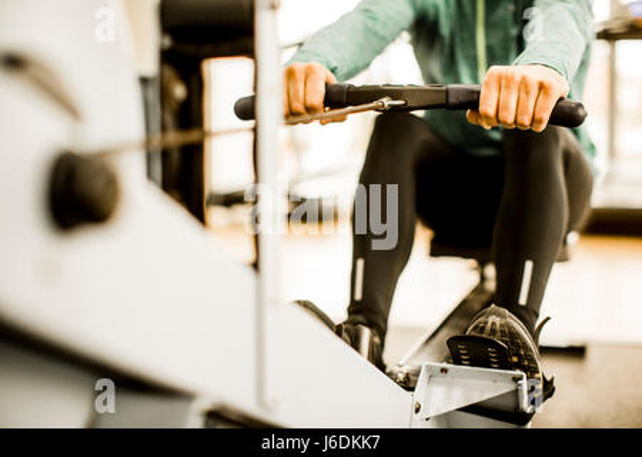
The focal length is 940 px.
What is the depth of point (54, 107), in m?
0.888
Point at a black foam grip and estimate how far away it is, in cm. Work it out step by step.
Pixel: (557, 116)
Edges: (448, 94), (585, 116)
Span in pixels = √((585 − 448)² + (116 − 94)²) = 139 px
True span ≈ 18.2 cm
Distance = focal length × true span / span in pixels = 940 × 18.2 / 139 = 123.1 cm
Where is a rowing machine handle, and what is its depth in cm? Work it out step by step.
Pixel: (451, 102)
Edges: (240, 99), (585, 110)
Span in pixels = √((585 − 240)² + (110 − 99)²) = 345 px
True span ≈ 46.2 cm
Distance = focal length × true span / span in pixels = 940 × 46.2 / 345 = 125.9 cm
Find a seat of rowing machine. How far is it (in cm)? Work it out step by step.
Pixel: (481, 250)
Edges: (430, 247), (569, 249)
Span in pixels = √((569 − 430)² + (249 − 247)²) = 139 px
True span ≈ 25.8 cm
Distance = focal length × true span / span in pixels = 940 × 25.8 / 139 = 174.5 cm
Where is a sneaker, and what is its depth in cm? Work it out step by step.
Pixel: (502, 347)
Edges: (468, 329), (552, 379)
Span in pixels = √((552 − 468)² + (379 − 329)²) = 98 px
True span ≈ 13.8 cm
Distance = focal length × true span / span in pixels = 940 × 13.8 / 98 = 132.4 cm
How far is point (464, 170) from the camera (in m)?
1.660
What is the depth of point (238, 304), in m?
0.997
